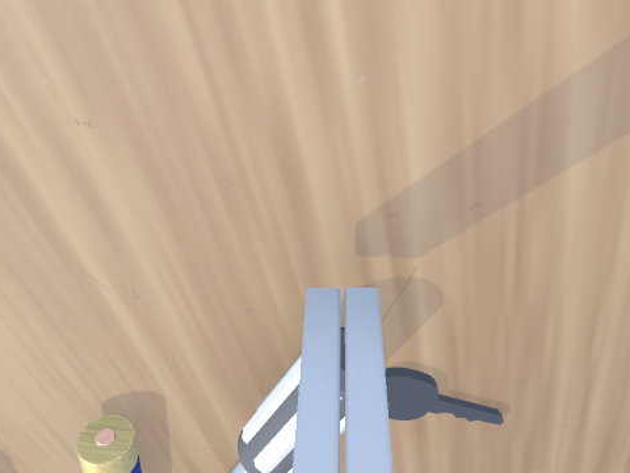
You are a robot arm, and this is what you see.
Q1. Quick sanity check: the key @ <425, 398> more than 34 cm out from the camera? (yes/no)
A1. No.

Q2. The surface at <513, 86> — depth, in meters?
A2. Maybe 0.101 m.

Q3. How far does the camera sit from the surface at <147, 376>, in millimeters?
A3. Looks like 168 mm.

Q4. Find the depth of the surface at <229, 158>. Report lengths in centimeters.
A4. Somewhere near 11.6 cm.

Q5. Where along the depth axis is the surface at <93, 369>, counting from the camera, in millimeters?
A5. About 167 mm from the camera.

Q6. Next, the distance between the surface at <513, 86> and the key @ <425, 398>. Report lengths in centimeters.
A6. They're about 10.2 cm apart.

